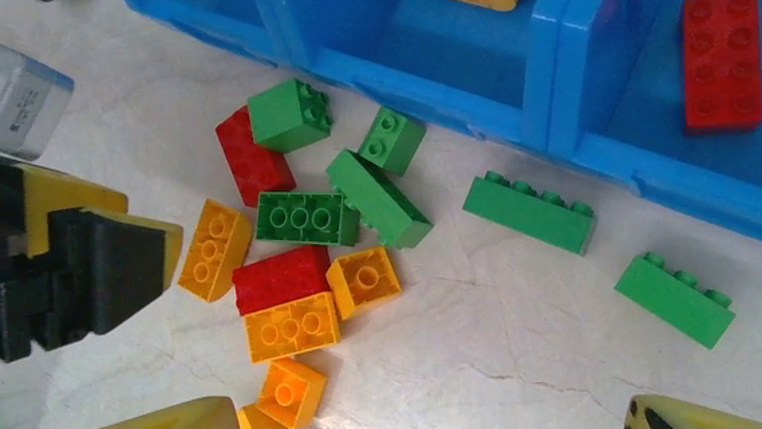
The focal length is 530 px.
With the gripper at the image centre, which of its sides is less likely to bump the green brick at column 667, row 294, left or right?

left

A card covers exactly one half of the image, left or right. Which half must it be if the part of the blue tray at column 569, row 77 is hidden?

right

